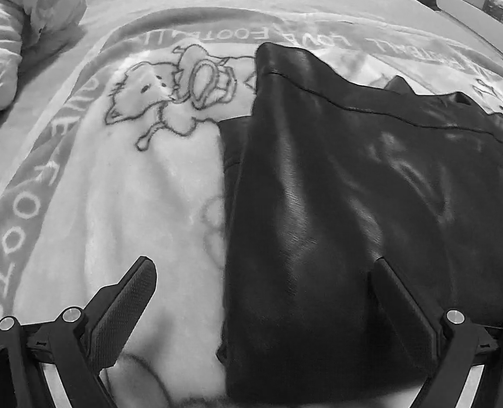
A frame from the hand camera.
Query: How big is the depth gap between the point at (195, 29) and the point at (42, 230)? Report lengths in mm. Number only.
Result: 214
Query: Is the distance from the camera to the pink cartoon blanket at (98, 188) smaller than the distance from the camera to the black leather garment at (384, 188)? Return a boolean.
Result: false
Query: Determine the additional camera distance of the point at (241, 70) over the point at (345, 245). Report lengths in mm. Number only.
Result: 187
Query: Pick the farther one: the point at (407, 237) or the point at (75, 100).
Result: point at (75, 100)
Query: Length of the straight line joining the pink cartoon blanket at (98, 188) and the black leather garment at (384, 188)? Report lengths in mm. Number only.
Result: 222
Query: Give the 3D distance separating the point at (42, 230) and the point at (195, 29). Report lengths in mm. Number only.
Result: 406
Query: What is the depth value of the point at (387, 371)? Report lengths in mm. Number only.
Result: 102
